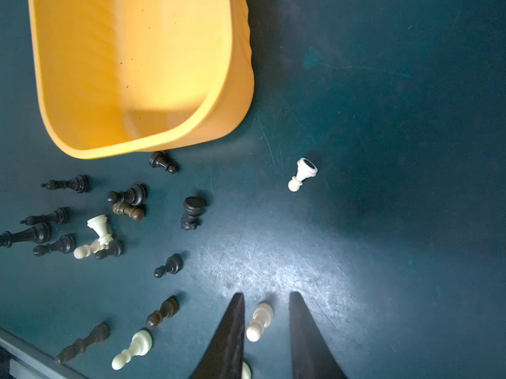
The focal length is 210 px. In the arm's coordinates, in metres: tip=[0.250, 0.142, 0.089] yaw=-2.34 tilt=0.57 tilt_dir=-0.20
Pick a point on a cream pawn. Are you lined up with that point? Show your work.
Cream pawn: at (259, 322)
Going straight down, the gripper lands at: (293, 255)
Gap right in the picture ≈ -0.023 m
Gap up in the picture ≈ -0.047 m
Picture right, in the arm's axes = (cos(yaw), sin(yaw)) = (cos(-2.34), sin(-2.34)) = (-0.696, -0.718)
Picture up, in the arm's axes = (-sin(yaw), cos(yaw)) = (0.718, -0.696)
Move = gap right · picture right + gap up · picture up = -0.023 · (-0.696, -0.718) + (-0.047) · (0.718, -0.696) = (-0.018, 0.049) m
New position = tip + move = (0.250, 0.142) + (-0.018, 0.049) = (0.232, 0.191) m
Distance to move = √((-0.018)² + 0.049²) = 0.052 m
Lined up (within 0.02 m)? 0.052 ≥ 0.02, so no
